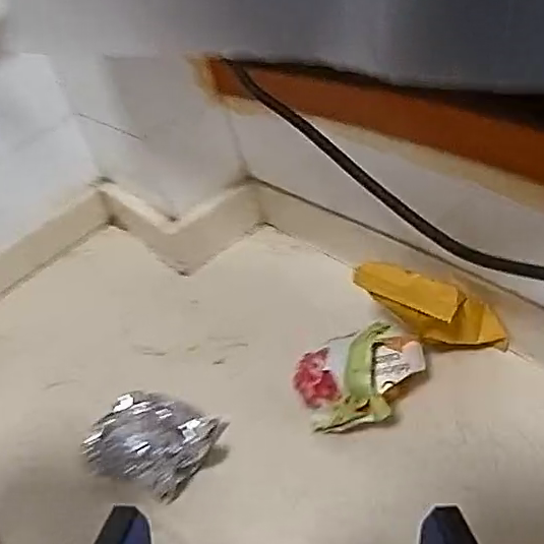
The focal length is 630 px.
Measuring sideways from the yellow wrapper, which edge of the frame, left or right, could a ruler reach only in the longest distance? Left.
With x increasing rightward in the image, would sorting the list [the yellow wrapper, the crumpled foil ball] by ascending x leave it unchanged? No.
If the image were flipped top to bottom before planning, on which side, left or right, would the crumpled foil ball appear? Left.
